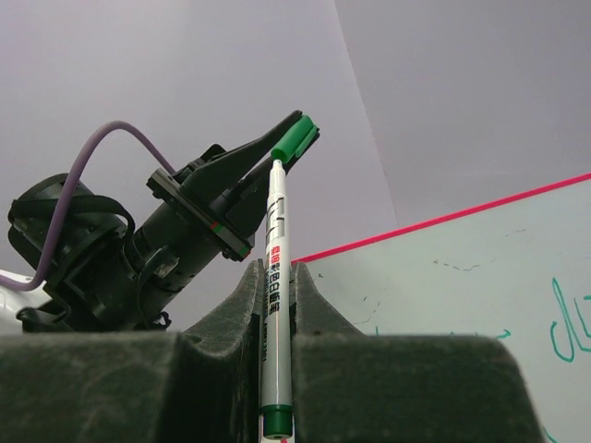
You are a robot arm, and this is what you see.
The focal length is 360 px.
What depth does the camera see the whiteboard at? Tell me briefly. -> Approximately 333 mm.
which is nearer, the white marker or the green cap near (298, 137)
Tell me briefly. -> Going with the white marker.
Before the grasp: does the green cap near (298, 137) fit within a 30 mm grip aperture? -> Yes.
